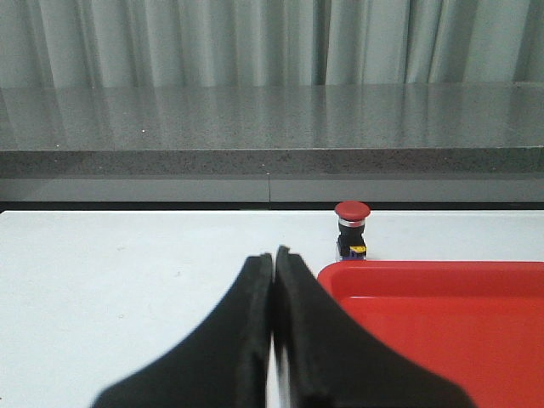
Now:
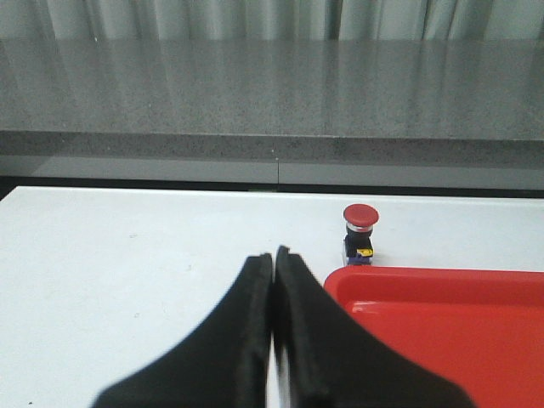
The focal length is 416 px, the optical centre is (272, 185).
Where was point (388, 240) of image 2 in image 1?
[381, 245]
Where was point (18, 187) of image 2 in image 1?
[6, 211]
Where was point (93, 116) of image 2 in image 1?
[87, 140]
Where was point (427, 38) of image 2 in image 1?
[409, 82]
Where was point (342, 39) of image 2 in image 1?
[328, 84]
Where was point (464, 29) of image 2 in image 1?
[443, 73]
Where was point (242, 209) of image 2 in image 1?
[233, 223]
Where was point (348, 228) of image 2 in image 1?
[340, 224]
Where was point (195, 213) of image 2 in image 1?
[185, 228]
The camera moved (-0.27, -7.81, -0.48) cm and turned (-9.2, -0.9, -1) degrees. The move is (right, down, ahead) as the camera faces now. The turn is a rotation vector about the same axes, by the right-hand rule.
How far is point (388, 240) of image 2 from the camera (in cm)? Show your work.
Same point in image 1: (381, 245)
Lens distortion: small
Corrected for the turn = (381, 245) rotated by (9.2, 0.9, 1) degrees = (386, 180)
Shift in y = 180 - 240 = -60 px
Pixels from centre = 180 - 185 = -5 px
Depth = (focal length · move down - pixels from centre · move ahead) / shift = (416 · (-7.81) - (-5) · (-0.48)) / (-60) = (-3248.96 - 2.4) / (-60) = -3251.36 / (-60) = 54.2 cm
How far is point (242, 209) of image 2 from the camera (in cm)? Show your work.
Same point in image 1: (233, 223)
Lens distortion: small
Corrected for the turn = (233, 223) rotated by (9.2, 0.9, 1) degrees = (240, 155)
Shift in y = 155 - 209 = -54 px
Pixels from centre = 155 - 185 = -30 px
Depth = (focal length · move down - pixels from centre · move ahead) / shift = (416 · (-7.81) - (-30) · (-0.48)) / (-54) = (-3248.96 - 14.4) / (-54) = -3263.36 / (-54) = 60.4 cm
